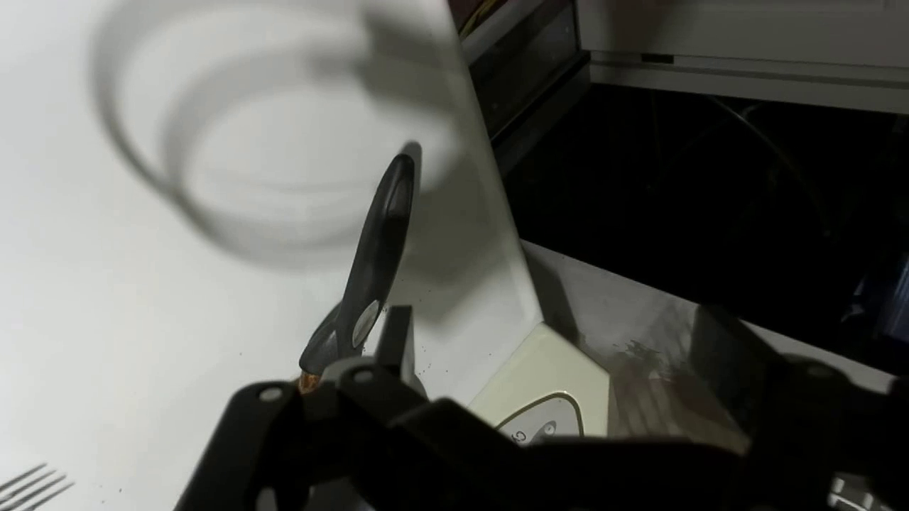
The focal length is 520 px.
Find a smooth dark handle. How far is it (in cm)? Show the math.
Location: (383, 236)
Opposite edges: (356, 251), (398, 263)
Span in pixels = √((398 − 356)² + (263 − 251)²) = 44 px
Actual span ≈ 2.5 cm
Distance = focal length × actual span / span in pixels = 520 × 2.5 / 44 = 29.5 cm
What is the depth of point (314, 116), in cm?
30.4
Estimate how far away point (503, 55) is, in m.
1.529
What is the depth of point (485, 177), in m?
0.420
